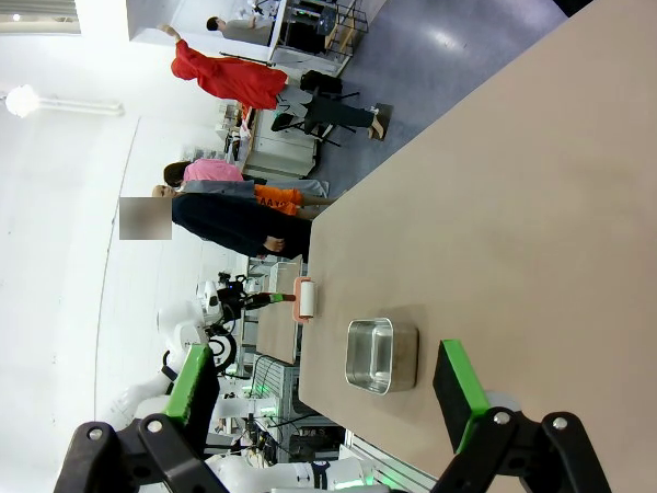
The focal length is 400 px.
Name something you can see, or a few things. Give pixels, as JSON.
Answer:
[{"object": "steel pan", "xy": [381, 355]}]

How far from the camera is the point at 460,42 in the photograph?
6.603ft

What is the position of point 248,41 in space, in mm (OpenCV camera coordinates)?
(-848, -2156, 3748)

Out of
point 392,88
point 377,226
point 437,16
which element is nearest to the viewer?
point 377,226

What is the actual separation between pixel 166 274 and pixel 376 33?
11.184 ft

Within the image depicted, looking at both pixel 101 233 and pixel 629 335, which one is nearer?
pixel 629 335

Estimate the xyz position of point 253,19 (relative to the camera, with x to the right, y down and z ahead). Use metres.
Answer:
(-0.783, -2.360, 3.626)

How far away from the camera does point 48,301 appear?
370.9cm

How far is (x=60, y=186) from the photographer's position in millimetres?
3901

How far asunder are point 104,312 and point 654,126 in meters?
4.75

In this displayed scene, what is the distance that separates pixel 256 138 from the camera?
12.984ft

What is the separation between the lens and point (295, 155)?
4149mm

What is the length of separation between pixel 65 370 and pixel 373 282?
173.61 inches

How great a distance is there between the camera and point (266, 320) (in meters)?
2.65

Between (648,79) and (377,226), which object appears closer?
(648,79)

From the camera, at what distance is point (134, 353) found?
4.05 m

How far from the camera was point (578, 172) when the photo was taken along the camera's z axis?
1.231 ft

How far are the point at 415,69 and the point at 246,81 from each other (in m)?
1.15
